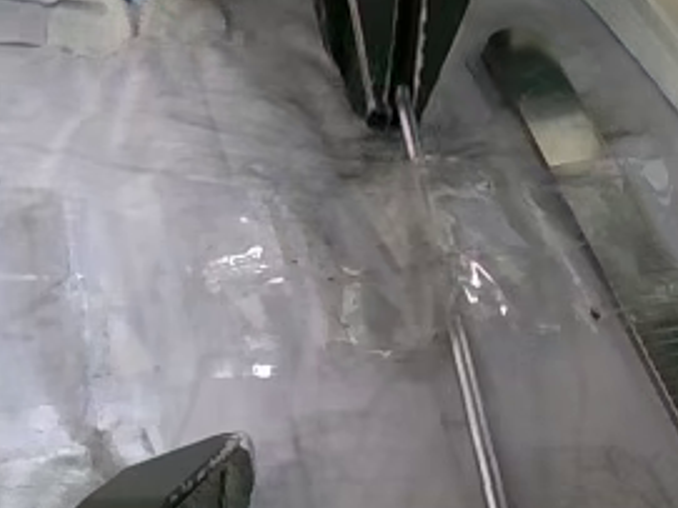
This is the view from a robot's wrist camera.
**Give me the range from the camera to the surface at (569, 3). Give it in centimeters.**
Estimated at 18.0 centimeters.

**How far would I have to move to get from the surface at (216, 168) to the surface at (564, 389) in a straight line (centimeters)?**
5.6 centimeters

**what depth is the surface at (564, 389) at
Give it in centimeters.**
I'd say 11.0 centimeters.

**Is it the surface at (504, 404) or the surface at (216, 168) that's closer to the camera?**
The surface at (504, 404) is closest.

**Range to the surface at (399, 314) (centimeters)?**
11.7 centimeters, roughly.

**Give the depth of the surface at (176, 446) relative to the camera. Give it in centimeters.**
It's roughly 10.2 centimeters from the lens.

